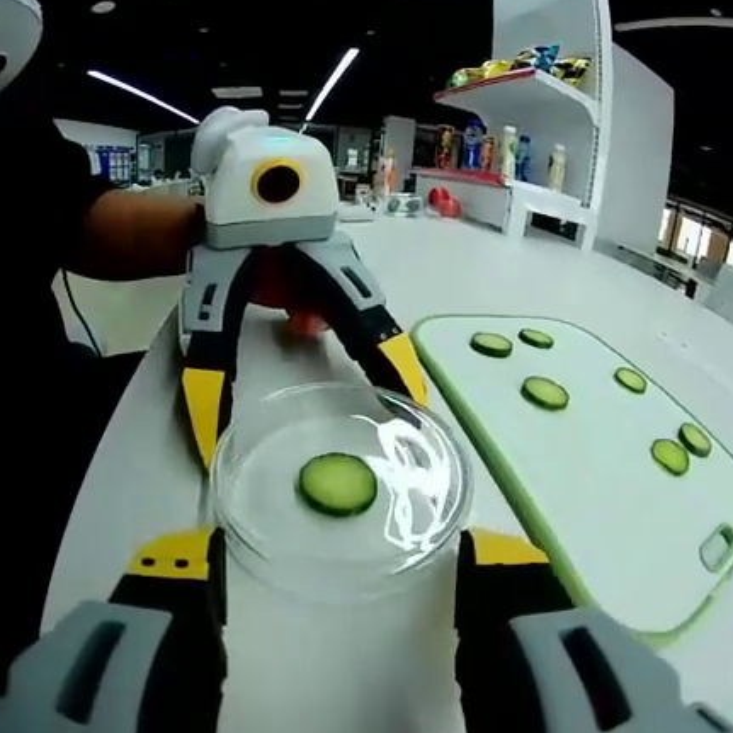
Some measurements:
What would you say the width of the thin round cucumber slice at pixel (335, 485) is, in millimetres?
32

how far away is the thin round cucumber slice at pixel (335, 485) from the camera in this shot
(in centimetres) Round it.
14

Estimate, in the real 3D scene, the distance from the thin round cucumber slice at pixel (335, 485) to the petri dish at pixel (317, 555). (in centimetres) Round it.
3

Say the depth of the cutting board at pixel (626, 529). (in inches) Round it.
4

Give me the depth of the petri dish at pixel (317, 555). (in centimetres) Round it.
12

